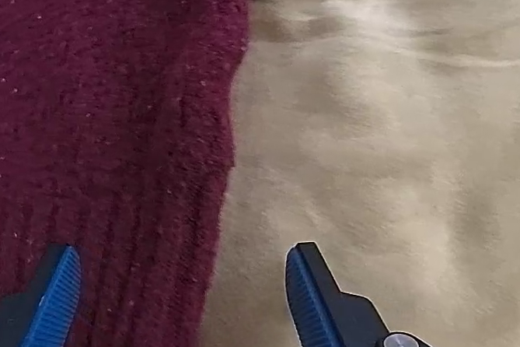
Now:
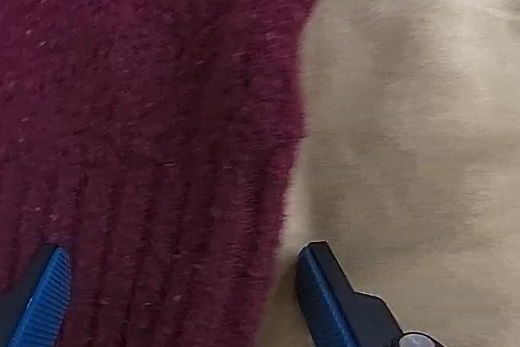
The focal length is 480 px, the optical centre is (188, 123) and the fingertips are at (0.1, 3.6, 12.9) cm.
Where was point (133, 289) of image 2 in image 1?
[97, 298]
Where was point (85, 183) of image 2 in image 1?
[56, 211]
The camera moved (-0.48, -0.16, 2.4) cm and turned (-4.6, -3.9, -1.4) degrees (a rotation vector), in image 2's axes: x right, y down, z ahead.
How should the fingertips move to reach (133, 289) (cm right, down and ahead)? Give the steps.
In image 1: (97, 298)
Lens distortion: too large to triangulate
Depth by eye ~ 11.8 cm
Right of the camera ~ -1.4 cm
Down from the camera ~ 4.3 cm
Offset = (right, down, depth) - fingertips = (-1.4, 4.3, 11.8) - (0.1, 3.6, 12.9) = (-1.5, 0.7, -1.1) cm
Between the fingers? yes
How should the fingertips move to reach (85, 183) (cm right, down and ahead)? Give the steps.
In image 1: (56, 211)
Lens distortion: too large to triangulate
Depth by eye ~ 13.9 cm
Right of the camera = (x - centre x) * depth / focal length = (85 - 188) * 13.9 / 480 = -3.0 cm
Down from the camera = (y - centre y) * depth / focal length = (183 - 123) * 13.9 / 480 = 1.7 cm
Offset = (right, down, depth) - fingertips = (-3.0, 1.7, 13.9) - (0.1, 3.6, 12.9) = (-3.1, -1.9, 1.0) cm
Between the fingers? maybe
